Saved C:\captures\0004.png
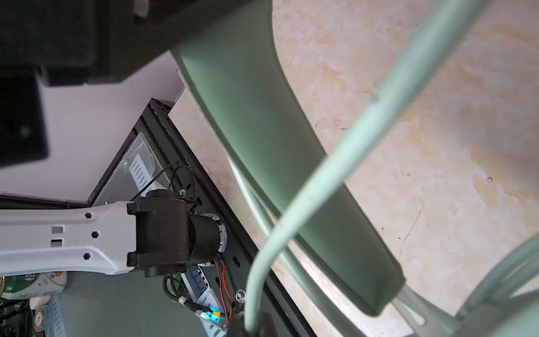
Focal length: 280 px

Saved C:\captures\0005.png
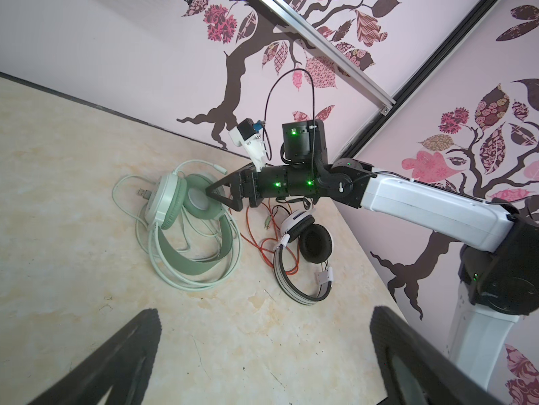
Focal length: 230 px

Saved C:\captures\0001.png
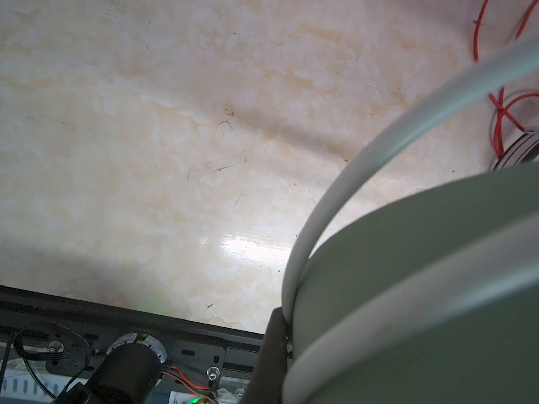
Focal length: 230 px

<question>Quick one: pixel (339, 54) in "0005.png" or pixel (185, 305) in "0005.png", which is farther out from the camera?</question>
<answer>Pixel (339, 54) in "0005.png".</answer>
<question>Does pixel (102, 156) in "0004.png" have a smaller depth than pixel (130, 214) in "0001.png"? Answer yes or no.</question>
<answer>No.</answer>
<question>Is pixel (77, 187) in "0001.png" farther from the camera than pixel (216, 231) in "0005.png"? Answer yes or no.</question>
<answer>No.</answer>
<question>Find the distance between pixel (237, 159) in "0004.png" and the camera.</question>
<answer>Roughly 9.9 cm.</answer>
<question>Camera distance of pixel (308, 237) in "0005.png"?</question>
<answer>Roughly 63.8 cm.</answer>
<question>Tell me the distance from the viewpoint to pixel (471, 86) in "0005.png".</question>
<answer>Roughly 74.2 cm.</answer>
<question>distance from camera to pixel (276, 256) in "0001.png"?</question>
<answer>Roughly 28.4 cm.</answer>
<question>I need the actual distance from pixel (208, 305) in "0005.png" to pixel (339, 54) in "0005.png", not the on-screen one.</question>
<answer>Roughly 73.5 cm.</answer>
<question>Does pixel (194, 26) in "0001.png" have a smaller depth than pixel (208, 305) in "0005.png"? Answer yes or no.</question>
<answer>Yes.</answer>
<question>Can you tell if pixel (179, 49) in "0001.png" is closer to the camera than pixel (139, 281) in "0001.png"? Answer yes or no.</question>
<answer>Yes.</answer>
